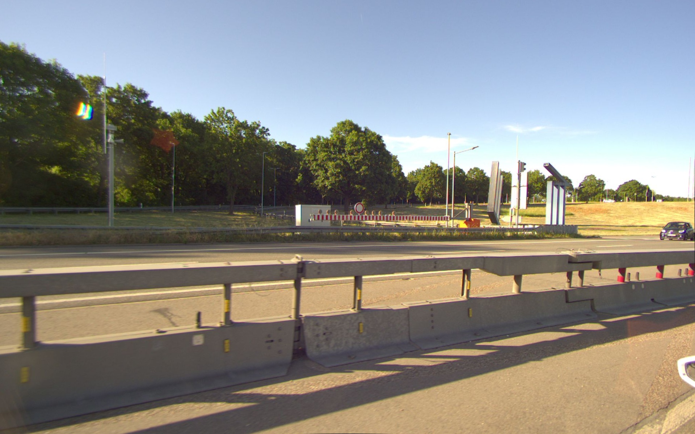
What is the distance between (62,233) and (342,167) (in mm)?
36633

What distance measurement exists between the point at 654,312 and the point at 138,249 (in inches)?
489

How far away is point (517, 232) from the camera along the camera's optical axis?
25.8m

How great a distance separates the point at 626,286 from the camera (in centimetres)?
613

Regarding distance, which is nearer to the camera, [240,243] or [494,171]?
[240,243]

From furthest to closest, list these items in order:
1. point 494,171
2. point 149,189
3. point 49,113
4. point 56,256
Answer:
point 494,171, point 149,189, point 49,113, point 56,256

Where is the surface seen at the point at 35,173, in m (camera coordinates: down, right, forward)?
(-4.95, -35.44, 40.15)

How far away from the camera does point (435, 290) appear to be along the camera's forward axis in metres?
6.00

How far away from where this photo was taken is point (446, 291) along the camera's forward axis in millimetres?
5981

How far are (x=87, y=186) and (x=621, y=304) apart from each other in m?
56.3

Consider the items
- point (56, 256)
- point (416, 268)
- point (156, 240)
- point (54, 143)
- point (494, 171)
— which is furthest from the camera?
point (494, 171)

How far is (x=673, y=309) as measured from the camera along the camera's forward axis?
585cm

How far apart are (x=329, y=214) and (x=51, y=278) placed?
13.9m

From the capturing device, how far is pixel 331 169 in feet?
152

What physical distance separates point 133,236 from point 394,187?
132 ft

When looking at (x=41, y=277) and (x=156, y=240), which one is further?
(x=156, y=240)

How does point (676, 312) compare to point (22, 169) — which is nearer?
point (676, 312)

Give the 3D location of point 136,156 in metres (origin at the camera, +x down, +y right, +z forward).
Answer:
(-8.64, -30.49, 50.92)

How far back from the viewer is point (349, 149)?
47.5 metres

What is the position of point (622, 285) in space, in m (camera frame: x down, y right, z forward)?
(1.09, 4.67, 6.11)

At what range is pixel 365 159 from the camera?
46.9 metres

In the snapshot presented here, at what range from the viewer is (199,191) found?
71.3 meters

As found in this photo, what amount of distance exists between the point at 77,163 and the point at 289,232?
44352mm
